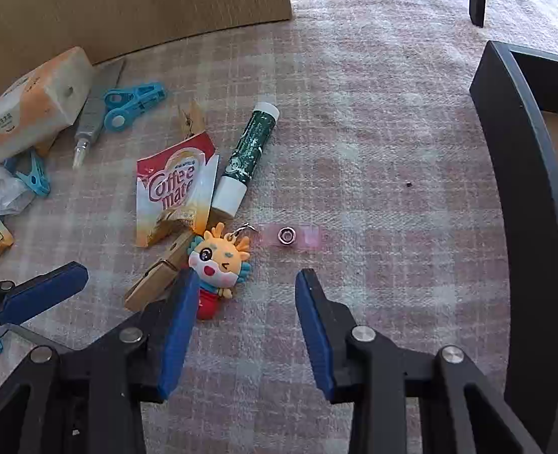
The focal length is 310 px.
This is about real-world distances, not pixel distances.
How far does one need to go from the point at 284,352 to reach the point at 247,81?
0.563ft

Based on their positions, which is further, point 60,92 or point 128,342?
point 60,92

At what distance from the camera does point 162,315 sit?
3.43 inches

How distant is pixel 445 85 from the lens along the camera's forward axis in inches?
6.83

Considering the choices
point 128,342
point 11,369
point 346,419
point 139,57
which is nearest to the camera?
point 128,342

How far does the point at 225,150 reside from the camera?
0.599 feet

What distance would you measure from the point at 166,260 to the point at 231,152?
2.96 inches

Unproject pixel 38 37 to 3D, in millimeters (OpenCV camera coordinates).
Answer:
(-239, -186, 196)

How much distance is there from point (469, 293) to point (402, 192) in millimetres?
66

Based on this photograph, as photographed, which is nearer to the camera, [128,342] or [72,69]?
[128,342]

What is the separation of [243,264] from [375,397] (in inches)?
4.01

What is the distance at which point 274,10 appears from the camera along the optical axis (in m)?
0.204

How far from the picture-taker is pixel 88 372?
63mm

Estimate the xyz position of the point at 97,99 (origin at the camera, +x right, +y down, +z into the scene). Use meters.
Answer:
(-0.149, -0.103, 0.209)

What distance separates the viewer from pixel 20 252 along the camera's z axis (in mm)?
188

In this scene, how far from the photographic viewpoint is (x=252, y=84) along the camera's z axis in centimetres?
19.6

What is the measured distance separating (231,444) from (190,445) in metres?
0.024

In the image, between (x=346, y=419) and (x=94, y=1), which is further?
(x=94, y=1)

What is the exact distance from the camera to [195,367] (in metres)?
0.148

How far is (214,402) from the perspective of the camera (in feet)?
0.463

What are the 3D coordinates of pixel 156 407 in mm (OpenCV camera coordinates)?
(-64, 103, 143)

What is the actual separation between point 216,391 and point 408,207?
0.138 metres

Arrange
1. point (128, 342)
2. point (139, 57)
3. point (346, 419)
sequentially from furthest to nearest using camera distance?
point (139, 57) > point (346, 419) > point (128, 342)
